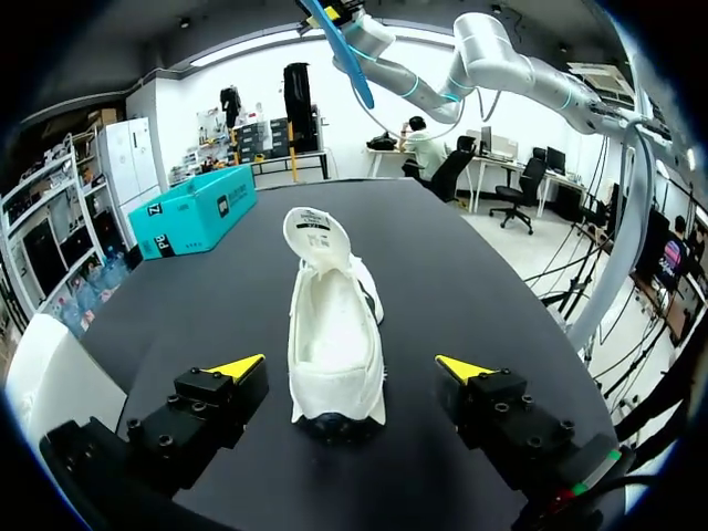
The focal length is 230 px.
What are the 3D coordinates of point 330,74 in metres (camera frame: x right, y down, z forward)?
(-0.284, -2.593, 2.259)

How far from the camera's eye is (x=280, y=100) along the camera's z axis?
244.1cm

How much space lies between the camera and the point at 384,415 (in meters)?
0.201

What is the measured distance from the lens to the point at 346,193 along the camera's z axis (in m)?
0.842

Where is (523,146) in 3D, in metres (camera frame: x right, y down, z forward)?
(2.914, -2.117, 2.727)

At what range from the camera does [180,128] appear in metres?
2.379

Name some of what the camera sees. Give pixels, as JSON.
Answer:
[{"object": "shoe", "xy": [334, 332]}]

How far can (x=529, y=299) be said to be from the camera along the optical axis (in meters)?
0.332

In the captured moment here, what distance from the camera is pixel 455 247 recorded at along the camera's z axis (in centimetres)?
48.6

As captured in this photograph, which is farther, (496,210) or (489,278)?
(496,210)

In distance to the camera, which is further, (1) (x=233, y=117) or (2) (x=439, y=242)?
(1) (x=233, y=117)

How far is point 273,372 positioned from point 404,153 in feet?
8.723

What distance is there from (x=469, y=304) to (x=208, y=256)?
56.8cm

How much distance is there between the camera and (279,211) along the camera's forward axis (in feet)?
2.338

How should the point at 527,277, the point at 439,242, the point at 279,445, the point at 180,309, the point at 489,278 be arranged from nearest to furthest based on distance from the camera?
the point at 279,445, the point at 180,309, the point at 489,278, the point at 439,242, the point at 527,277

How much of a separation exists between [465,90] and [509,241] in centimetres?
219.0

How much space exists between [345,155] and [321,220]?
309.8 cm

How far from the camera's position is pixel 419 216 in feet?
2.093
